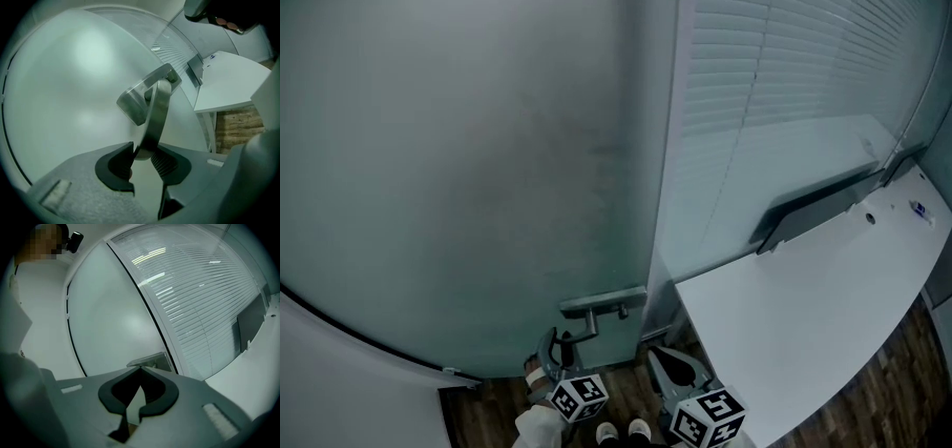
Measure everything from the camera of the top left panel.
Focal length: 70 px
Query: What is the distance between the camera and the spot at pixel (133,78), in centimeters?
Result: 23.9 cm from the camera.
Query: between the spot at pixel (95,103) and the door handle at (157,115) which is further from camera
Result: It would be the spot at pixel (95,103).
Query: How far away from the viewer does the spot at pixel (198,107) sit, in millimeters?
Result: 328 mm.
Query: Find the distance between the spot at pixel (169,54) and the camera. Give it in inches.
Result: That's 14.9 in.
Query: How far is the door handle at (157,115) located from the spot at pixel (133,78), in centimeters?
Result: Approximately 22.3 cm.
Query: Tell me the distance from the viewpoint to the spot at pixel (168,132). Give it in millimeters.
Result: 266 mm or so.
